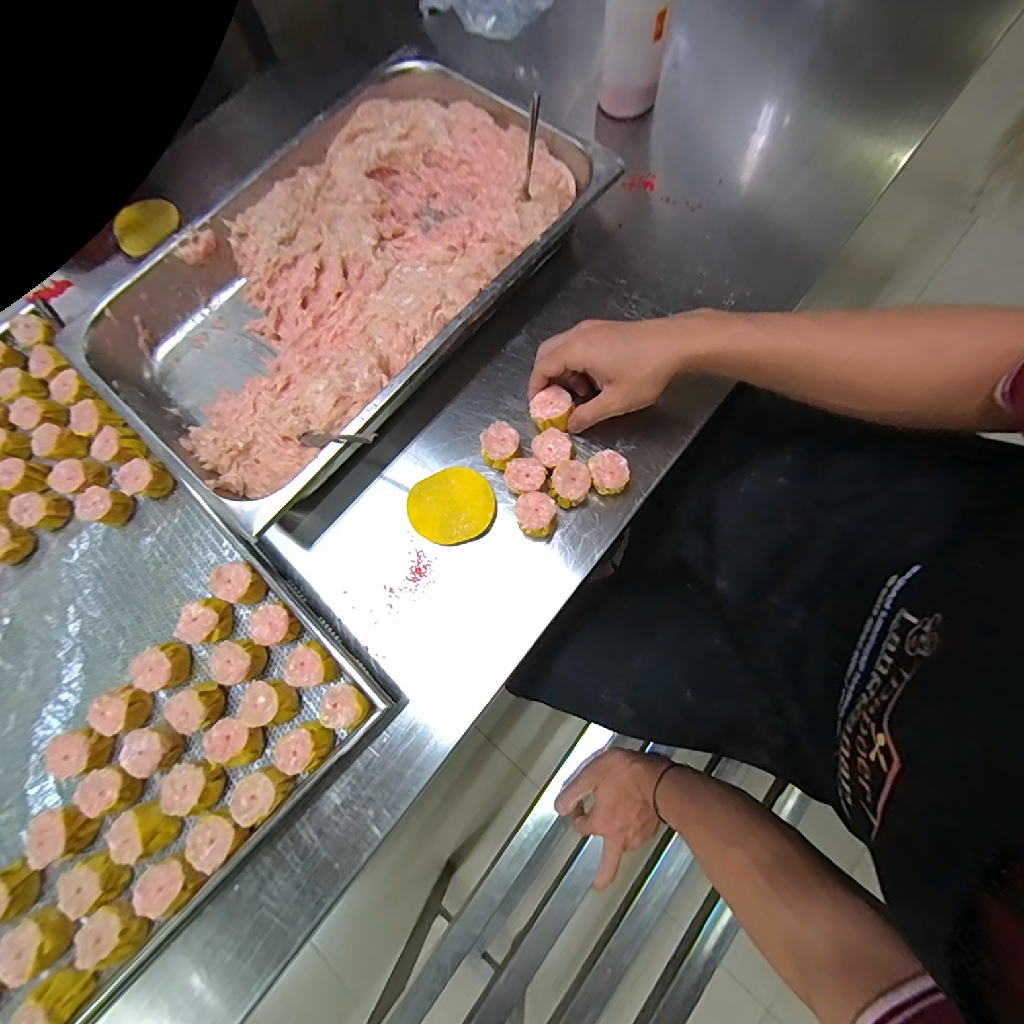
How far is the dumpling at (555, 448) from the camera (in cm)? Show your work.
Edge pixels: (534, 457), (569, 437)
Actual size: about 3.9 cm
Size in pixels = sqrt((569 - 534)^2 + (457 - 437)^2) = 40 px
Focal length: about 450 px
Depth = focal length * actual size / size in pixels = 450 * 3.9 / 40 = 43.9 cm
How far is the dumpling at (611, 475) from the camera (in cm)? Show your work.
Edge pixels: (608, 449), (608, 496)
Actual size: about 4.4 cm
Size in pixels = 496 - 449 = 47 px
Depth = focal length * actual size / size in pixels = 450 * 4.4 / 47 = 42.1 cm
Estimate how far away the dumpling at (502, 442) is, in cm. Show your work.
Edge pixels: (500, 420), (500, 470)
Actual size: about 4.9 cm
Size in pixels = 470 - 420 = 50 px
Depth = focal length * actual size / size in pixels = 450 * 4.9 / 50 = 44.1 cm
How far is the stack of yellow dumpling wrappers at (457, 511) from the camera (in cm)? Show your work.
Edge pixels: (406, 506), (497, 506)
Actual size: about 8.9 cm
Size in pixels = 497 - 406 = 91 px
Depth = focal length * actual size / size in pixels = 450 * 8.9 / 91 = 44.0 cm
